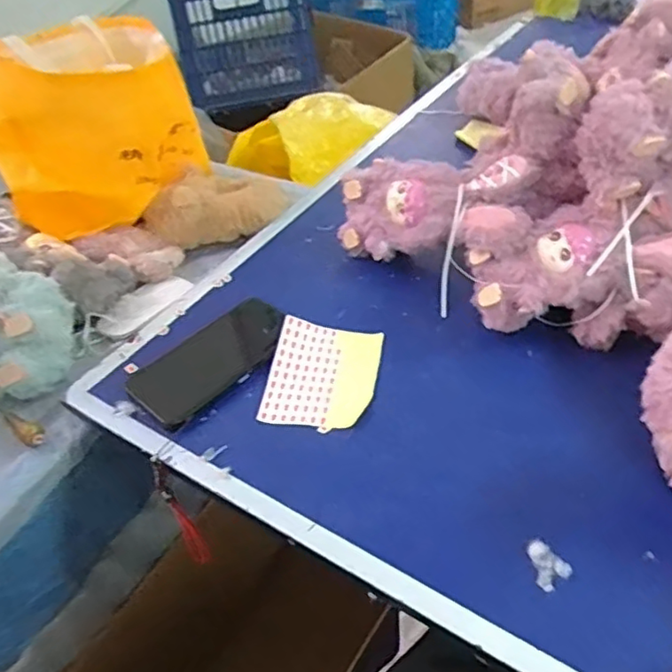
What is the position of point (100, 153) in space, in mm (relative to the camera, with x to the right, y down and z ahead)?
(-249, -193, 693)

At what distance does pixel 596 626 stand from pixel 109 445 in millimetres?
472

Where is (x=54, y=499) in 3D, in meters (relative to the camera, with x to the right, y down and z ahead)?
(-0.254, 0.149, 0.578)

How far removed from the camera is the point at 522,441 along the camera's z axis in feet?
1.752

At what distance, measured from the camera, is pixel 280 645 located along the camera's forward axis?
3.074 feet

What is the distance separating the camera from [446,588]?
43.9cm

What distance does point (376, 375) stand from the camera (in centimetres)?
58.7

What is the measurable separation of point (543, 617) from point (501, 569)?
4.2cm

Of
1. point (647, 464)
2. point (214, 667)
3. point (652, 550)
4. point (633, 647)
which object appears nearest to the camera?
point (633, 647)

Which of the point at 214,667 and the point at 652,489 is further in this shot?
the point at 214,667

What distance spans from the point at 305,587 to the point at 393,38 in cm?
142.4

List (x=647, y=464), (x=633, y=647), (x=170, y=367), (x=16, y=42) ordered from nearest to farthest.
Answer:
1. (x=633, y=647)
2. (x=647, y=464)
3. (x=170, y=367)
4. (x=16, y=42)

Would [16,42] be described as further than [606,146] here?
Yes

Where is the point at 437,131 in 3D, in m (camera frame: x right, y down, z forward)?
(0.146, -0.292, 0.904)

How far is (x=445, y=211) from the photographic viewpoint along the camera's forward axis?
63.6 centimetres

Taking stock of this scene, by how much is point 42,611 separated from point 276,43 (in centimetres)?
137.9

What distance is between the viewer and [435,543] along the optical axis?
462mm

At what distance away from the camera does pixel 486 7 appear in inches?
98.92

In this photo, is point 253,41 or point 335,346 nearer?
point 335,346

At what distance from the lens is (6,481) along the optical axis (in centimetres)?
56.2

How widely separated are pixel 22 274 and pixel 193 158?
264 millimetres

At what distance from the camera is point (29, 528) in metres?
0.567

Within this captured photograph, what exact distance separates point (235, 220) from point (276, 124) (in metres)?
0.457
